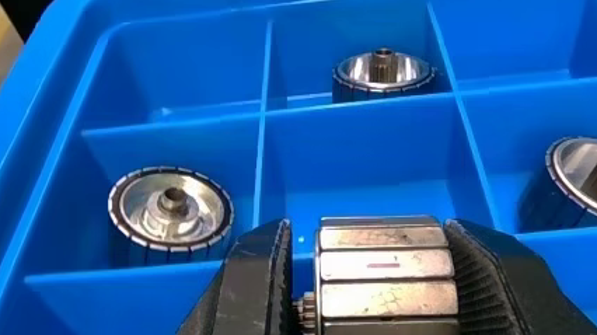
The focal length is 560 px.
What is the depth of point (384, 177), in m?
0.164
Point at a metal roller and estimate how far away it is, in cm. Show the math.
Location: (171, 213)
Opposite edges: (110, 219), (233, 209)
Size in the image = √((233 - 110)² + (219 - 209)²) = 123 px
Actual size ≈ 3.1 cm
Depth = focal length · actual size / size in the image = 560 · 3.1 / 123 = 14.1 cm
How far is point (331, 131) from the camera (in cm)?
15.2
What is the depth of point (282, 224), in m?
0.095
